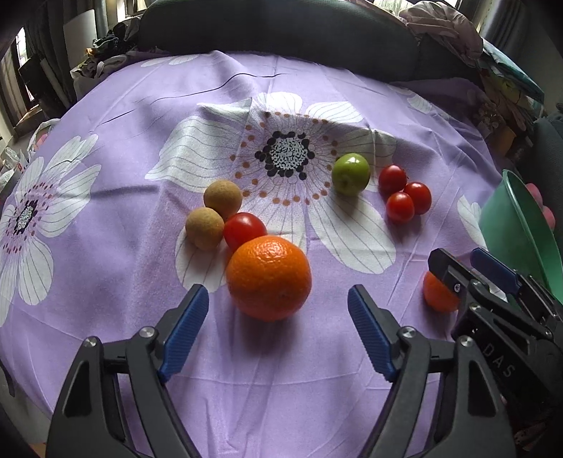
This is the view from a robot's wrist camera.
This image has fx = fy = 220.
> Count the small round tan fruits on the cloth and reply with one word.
Two
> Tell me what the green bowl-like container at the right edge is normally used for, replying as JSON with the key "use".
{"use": "holding food or other items"}
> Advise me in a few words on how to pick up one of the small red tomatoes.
Grip gently to avoid squashing it.
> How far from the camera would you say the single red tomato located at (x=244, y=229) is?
Roughly 0.129 metres.
